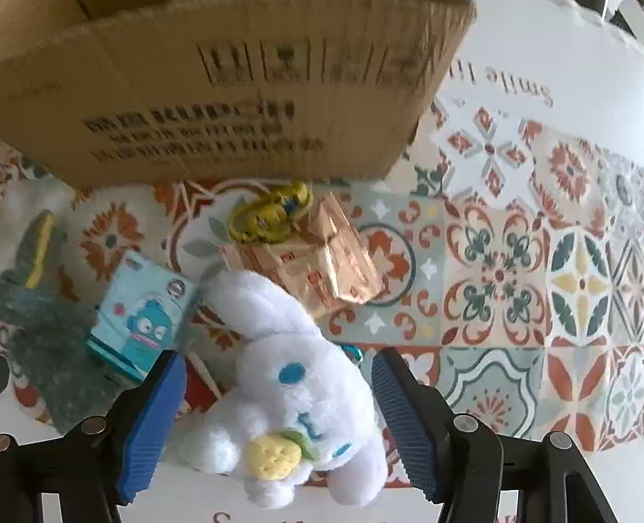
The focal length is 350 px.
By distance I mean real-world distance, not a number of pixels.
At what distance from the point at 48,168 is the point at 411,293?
25.3 cm

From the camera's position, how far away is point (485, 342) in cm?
21.9

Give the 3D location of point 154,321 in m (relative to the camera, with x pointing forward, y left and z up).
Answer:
(0.181, 0.094, -0.035)

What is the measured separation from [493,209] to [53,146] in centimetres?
29.1

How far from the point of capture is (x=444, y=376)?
0.700 feet

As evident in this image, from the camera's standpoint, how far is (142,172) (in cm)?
20.0

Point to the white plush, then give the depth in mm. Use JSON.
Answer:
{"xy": [295, 383], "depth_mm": 150}

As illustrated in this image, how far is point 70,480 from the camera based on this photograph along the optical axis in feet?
0.159

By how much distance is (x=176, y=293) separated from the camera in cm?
18.5

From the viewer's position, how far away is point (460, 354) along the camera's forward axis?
0.217 m

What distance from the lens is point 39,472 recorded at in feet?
0.165

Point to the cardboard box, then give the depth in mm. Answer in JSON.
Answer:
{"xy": [215, 99], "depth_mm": 132}

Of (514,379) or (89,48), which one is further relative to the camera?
(514,379)

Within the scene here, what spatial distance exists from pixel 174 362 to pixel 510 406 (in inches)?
8.93

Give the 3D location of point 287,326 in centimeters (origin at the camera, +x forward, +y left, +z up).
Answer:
(16.6, 1.6, -3.1)

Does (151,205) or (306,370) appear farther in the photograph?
(151,205)

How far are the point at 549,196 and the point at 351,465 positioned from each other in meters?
0.248

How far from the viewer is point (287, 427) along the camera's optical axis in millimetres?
146

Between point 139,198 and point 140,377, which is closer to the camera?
point 140,377
